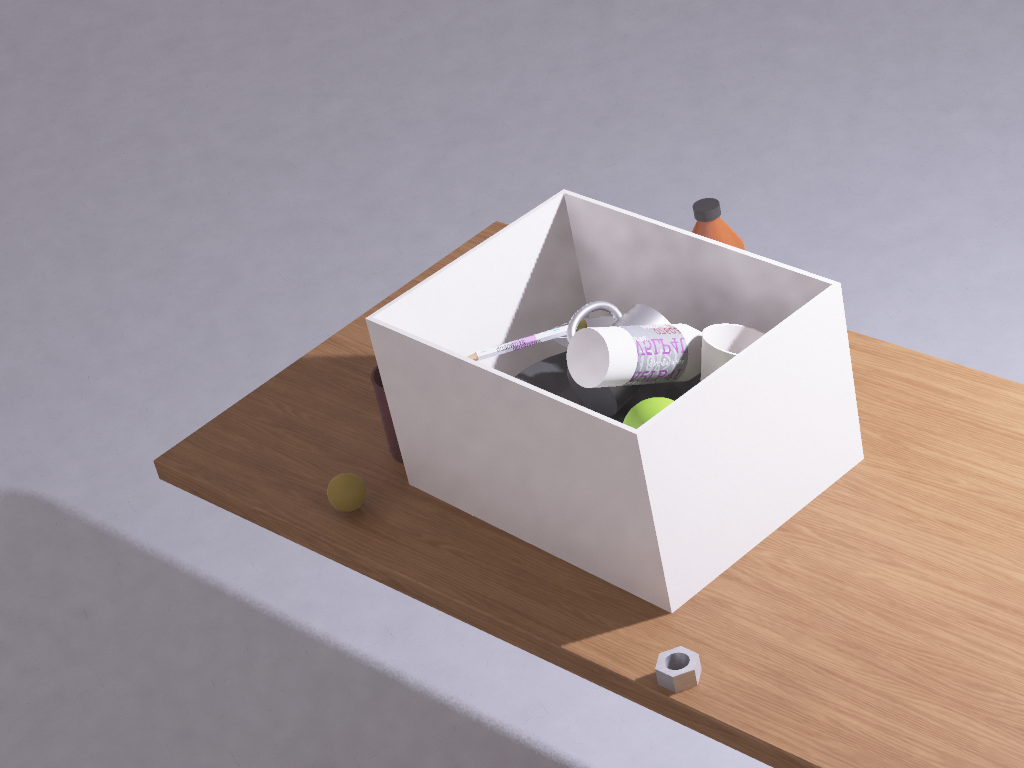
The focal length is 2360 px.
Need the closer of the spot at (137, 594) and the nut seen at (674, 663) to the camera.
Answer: the nut seen at (674, 663)
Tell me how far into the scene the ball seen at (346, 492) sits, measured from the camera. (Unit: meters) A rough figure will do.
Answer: 2.6m
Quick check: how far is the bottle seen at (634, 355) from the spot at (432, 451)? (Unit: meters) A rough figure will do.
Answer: 0.3m
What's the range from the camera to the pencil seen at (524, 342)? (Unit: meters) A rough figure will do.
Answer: 2.6m
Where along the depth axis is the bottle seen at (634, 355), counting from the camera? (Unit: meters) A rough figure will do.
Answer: 2.3m
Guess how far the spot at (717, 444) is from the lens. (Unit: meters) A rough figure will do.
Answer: 2.3m
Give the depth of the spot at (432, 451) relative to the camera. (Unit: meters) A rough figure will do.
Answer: 2.5m
